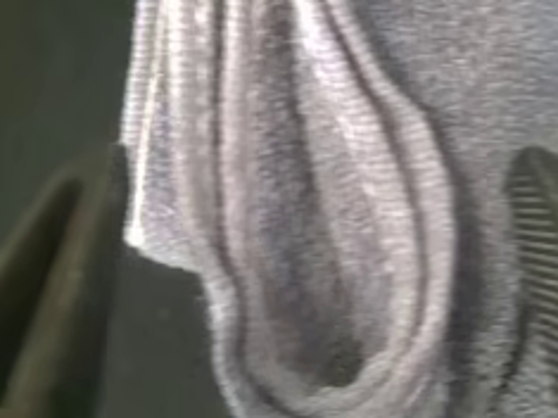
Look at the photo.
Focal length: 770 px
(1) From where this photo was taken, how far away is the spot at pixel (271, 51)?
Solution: 17.5 centimeters
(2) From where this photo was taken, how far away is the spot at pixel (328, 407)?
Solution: 18.9 centimeters
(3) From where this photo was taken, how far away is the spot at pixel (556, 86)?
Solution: 16.5 centimeters
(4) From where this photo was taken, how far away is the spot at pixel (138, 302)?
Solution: 20.9 centimeters
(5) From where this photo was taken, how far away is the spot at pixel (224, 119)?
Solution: 18.3 centimeters
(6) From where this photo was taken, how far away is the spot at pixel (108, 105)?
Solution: 19.4 centimeters
